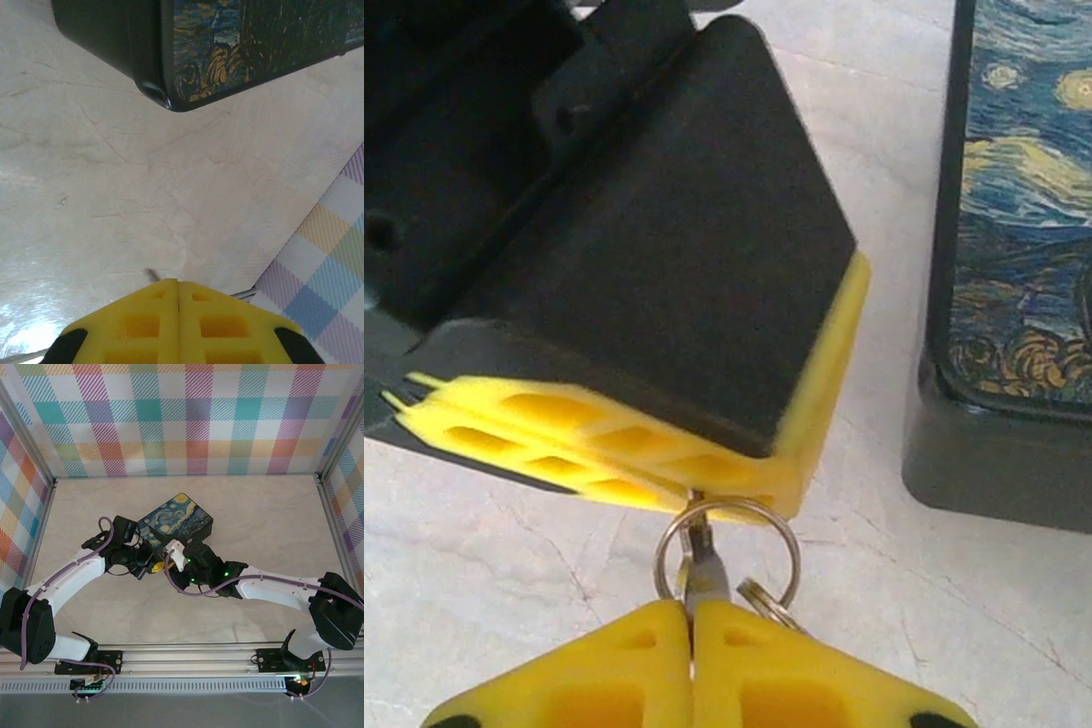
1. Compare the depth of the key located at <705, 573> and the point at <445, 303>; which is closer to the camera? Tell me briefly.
I'd say the point at <445, 303>.
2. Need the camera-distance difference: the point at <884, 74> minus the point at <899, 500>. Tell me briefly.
Close to 9.3 cm.
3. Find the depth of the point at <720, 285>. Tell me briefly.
Looks like 7.5 cm.
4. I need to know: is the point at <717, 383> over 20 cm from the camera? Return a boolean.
False
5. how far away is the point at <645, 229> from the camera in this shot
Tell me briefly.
Approximately 6.9 cm.
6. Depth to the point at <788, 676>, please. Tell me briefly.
Somewhere near 7.0 cm.
